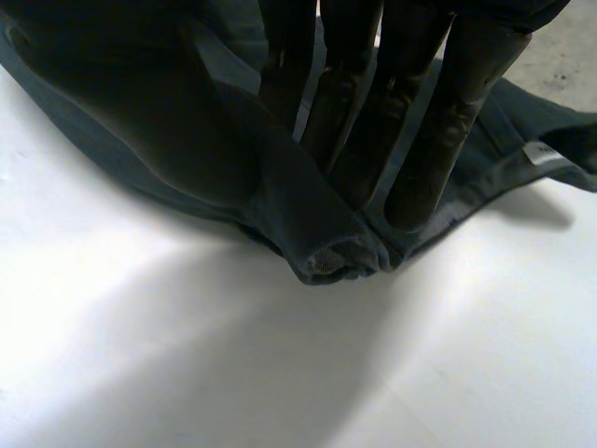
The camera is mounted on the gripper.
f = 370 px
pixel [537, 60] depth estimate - 51.4 centimetres
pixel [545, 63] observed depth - 50.9 centimetres
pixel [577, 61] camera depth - 48.5 centimetres
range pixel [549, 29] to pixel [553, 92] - 8.4 centimetres
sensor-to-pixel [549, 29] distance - 49.5 centimetres
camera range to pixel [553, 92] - 51.1 centimetres
